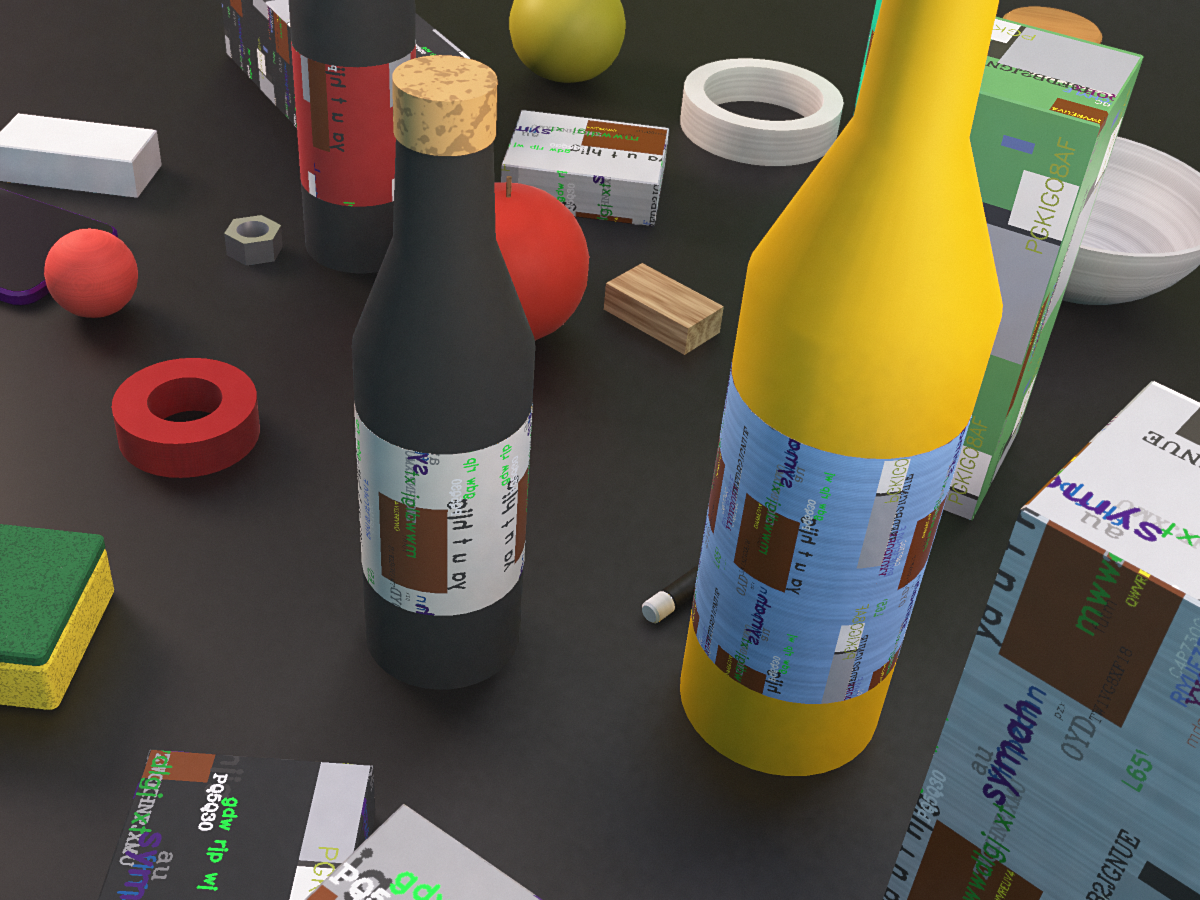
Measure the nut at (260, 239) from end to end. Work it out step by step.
Real span ~ 2.9 cm
Edges: (226, 244), (281, 236)
Span in pixels = sqrt((281 - 226)**2 + (244 - 236)**2) = 56 px
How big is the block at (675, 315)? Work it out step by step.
Real span ~ 6.0 cm
Edges: (611, 281), (713, 335)
Span in pixels = sqrt((713 - 611)**2 + (335 - 281)**2) = 115 px
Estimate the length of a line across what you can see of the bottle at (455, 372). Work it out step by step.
Real span ~ 5.8 cm
Edges: (353, 372), (533, 372)
Span in pixels = 533 - 353 = 180 px
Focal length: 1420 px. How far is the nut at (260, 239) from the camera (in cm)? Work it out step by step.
Distance from the camera = focal length * real span / span in pixels = 1420 * 2.9 / 56 = 73.5 cm
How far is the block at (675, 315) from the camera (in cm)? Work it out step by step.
Distance from the camera = focal length * real span / span in pixels = 1420 * 6.0 / 115 = 74.1 cm
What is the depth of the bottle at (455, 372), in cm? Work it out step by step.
Distance from the camera = focal length * real span / span in pixels = 1420 * 5.8 / 180 = 45.8 cm
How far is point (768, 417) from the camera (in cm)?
42.4
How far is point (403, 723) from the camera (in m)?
0.517
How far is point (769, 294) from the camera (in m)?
0.408
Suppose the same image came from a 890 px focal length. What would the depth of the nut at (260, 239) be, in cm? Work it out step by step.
Distance from the camera = focal length * real span / span in pixels = 890 * 2.9 / 56 = 46.1 cm
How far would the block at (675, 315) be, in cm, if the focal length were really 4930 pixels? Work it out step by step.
Distance from the camera = focal length * real span / span in pixels = 4930 * 6.0 / 115 = 257.2 cm
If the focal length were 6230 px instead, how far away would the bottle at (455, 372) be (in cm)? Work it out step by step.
Distance from the camera = focal length * real span / span in pixels = 6230 * 5.8 / 180 = 200.7 cm
